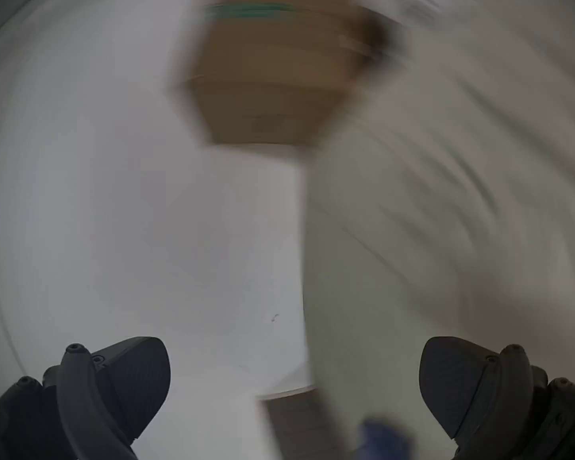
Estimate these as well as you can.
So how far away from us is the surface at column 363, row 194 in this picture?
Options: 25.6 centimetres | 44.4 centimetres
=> 44.4 centimetres
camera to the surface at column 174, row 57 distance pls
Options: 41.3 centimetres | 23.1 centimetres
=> 41.3 centimetres
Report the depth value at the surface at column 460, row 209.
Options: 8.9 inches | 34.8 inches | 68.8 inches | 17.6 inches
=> 8.9 inches
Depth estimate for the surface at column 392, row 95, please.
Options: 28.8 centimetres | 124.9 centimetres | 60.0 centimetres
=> 28.8 centimetres
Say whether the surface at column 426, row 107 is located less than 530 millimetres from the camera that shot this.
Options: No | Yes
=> Yes
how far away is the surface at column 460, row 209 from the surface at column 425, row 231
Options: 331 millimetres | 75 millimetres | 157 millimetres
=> 75 millimetres
